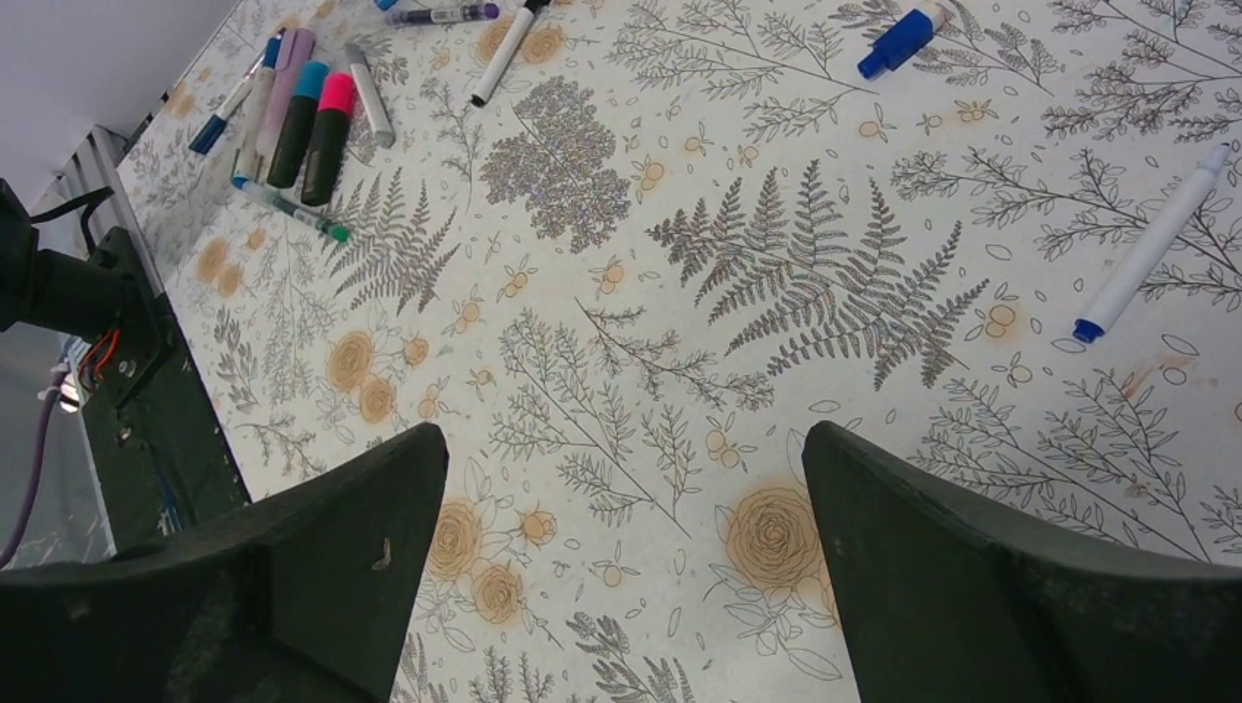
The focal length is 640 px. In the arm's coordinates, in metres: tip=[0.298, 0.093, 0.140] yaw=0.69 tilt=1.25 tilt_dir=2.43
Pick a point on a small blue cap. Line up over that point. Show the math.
Small blue cap: pixel (898, 41)
Spot straight below the gripper: (771, 498)
Gap right in the picture ≈ 0.078 m
Gap up in the picture ≈ 0.198 m
Picture right, in the arm's axes = (cos(yaw), sin(yaw)) = (cos(0.69), sin(0.69)) = (0.771, 0.637)
Picture up, in the arm's axes = (-sin(yaw), cos(yaw)) = (-0.637, 0.771)
Move = gap right × picture right + gap up × picture up = 0.078 × (0.771, 0.637) + 0.198 × (-0.637, 0.771) = (-0.066, 0.202) m
Target = tip + move = (0.298, 0.093) + (-0.066, 0.202) = (0.232, 0.295) m
Length of the move = √((-0.066)² + 0.202²) = 0.213 m
Lined up to begin with (within 0.02 m)? 0.213 ≥ 0.02, so no
